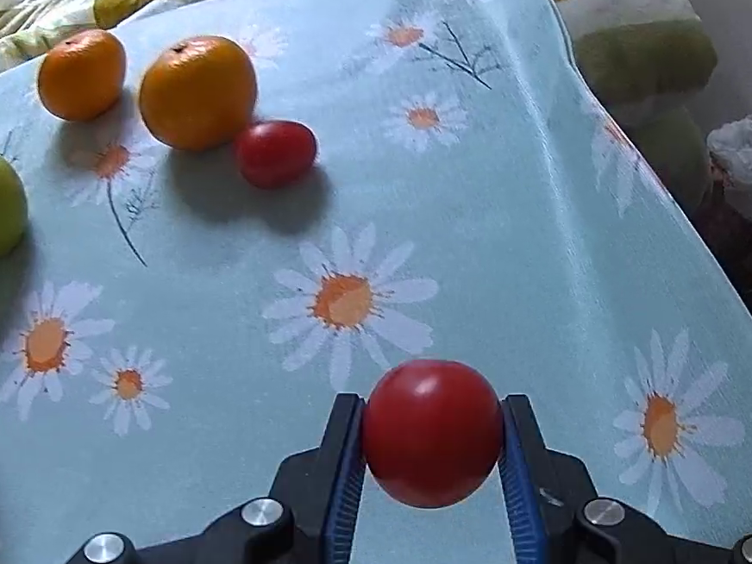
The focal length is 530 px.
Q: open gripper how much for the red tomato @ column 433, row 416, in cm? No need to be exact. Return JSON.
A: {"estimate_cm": 3}
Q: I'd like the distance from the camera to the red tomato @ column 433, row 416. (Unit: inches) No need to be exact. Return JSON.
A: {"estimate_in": 4}
